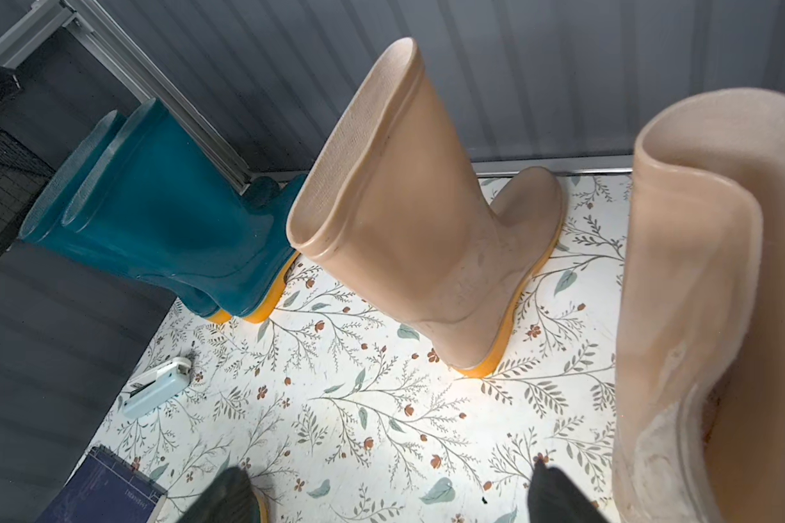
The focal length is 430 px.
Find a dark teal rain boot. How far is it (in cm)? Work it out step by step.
Position in the image: (156, 207)
Edge pixels: (99, 158), (293, 259)
Size in the image = √((293 - 99)² + (259 - 158)²) = 219 px
Actual size ≈ 26.0 cm
Distance from the camera = focal length × actual size / size in the image = 430 × 26.0 / 219 = 51.1 cm
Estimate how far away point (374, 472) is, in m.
0.433
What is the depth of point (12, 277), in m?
0.607
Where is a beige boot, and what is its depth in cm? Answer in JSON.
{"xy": [391, 217], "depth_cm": 28.7}
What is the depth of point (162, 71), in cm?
72.8
